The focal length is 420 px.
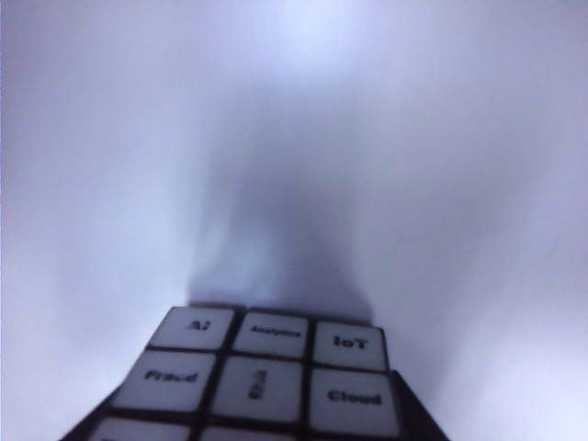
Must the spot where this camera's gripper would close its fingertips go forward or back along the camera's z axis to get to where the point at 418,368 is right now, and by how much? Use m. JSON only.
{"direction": "forward", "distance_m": 0.021}

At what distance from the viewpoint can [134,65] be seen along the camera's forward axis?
3.95 inches

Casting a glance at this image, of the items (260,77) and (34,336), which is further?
(34,336)

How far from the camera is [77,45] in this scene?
100mm

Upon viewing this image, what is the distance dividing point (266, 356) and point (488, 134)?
0.071 m

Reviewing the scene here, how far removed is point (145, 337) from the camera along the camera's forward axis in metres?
0.124

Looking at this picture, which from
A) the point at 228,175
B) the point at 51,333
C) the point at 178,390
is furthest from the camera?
the point at 51,333

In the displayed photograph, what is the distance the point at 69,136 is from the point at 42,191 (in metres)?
0.018

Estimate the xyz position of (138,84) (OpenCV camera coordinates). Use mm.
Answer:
(-39, -32, 102)

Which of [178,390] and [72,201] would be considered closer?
[178,390]

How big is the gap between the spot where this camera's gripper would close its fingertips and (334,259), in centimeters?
3.5

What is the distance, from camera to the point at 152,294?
0.392ft

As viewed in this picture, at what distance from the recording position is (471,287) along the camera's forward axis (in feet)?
0.354

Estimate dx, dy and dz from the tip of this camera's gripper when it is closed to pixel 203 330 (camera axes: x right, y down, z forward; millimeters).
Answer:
(-14, -10, 5)

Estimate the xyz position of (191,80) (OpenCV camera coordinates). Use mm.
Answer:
(-26, -33, 100)

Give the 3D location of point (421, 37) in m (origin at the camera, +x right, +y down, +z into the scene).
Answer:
(0.027, -0.040, 0.091)

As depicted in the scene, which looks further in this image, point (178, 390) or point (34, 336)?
point (34, 336)

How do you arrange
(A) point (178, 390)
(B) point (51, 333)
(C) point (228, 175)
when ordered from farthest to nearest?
1. (B) point (51, 333)
2. (C) point (228, 175)
3. (A) point (178, 390)

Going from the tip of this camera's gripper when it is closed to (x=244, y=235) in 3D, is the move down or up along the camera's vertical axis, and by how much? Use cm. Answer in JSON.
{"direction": "up", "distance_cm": 3.3}

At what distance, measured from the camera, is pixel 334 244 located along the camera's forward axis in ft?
0.356

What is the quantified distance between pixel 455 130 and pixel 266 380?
0.228 feet

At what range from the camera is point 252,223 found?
0.109 m

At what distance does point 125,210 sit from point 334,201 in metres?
0.056

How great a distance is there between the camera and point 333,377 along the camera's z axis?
89 millimetres

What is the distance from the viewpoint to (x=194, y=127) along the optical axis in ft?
0.339

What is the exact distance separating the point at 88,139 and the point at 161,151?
0.063 feet

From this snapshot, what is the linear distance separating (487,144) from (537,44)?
0.023m
